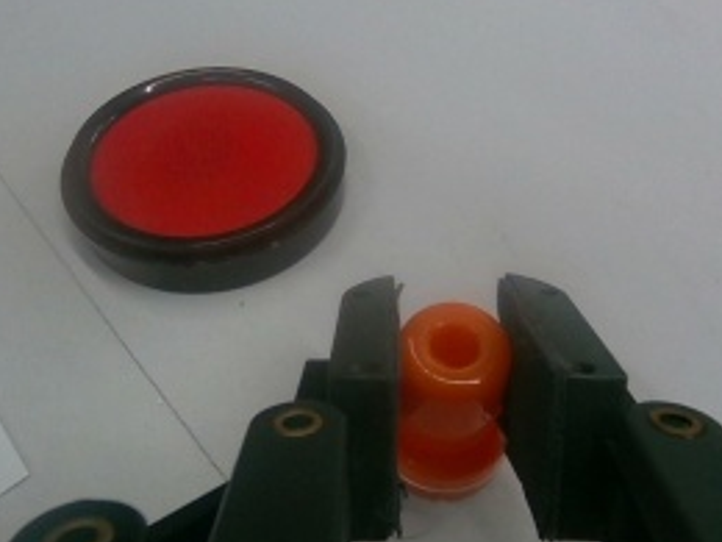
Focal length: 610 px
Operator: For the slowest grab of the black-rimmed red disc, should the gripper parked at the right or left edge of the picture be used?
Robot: right
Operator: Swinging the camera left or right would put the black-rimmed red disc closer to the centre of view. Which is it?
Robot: left
